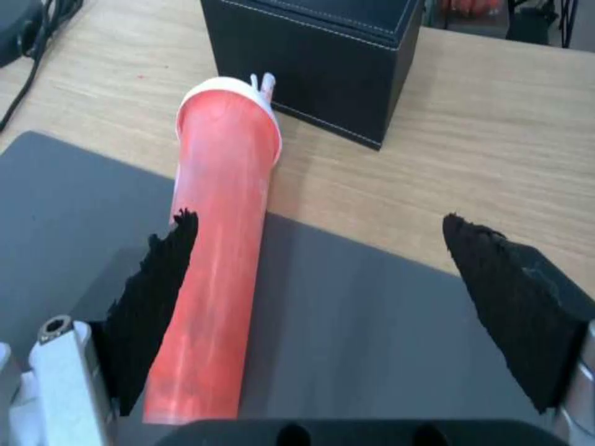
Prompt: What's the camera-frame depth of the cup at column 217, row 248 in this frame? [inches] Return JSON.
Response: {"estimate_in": 7.9}

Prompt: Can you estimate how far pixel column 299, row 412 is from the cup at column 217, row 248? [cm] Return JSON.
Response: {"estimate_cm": 10.4}

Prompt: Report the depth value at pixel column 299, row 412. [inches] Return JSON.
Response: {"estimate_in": 8.4}

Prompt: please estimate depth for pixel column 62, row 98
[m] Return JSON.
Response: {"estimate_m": 0.372}

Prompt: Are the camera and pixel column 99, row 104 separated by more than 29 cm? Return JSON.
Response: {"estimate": true}

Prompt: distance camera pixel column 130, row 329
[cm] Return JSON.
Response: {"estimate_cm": 8.0}

